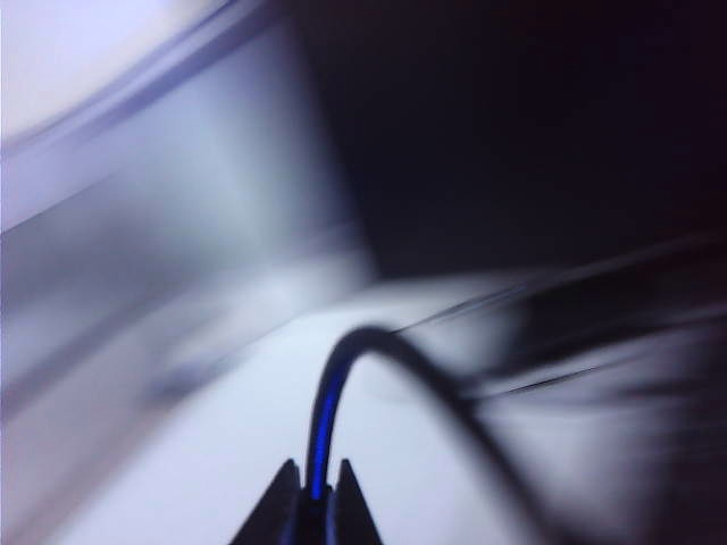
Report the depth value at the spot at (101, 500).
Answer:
55.1 cm
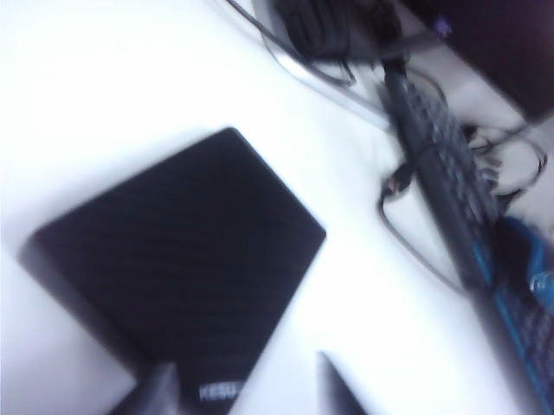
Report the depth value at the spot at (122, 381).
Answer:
11.1 cm
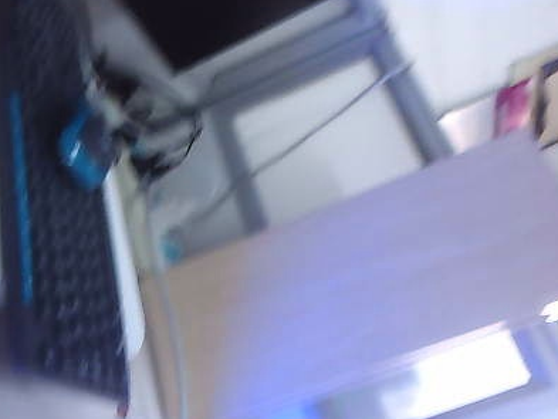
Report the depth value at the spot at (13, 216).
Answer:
43.5 cm
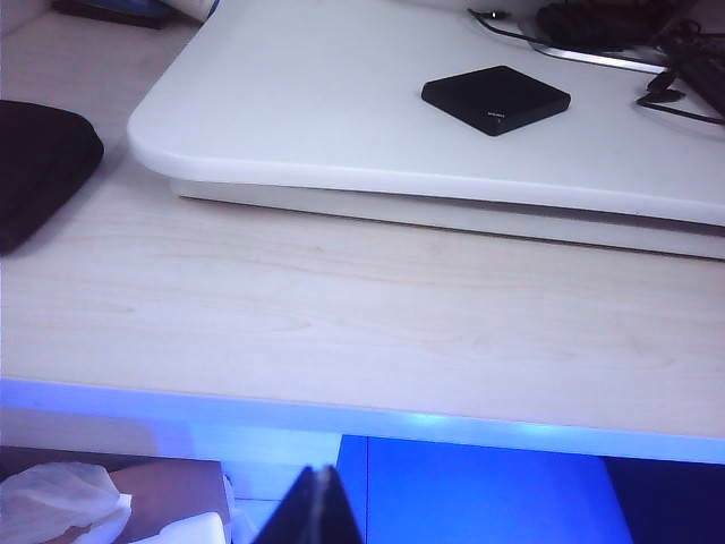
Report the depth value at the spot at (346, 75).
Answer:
43.7 cm
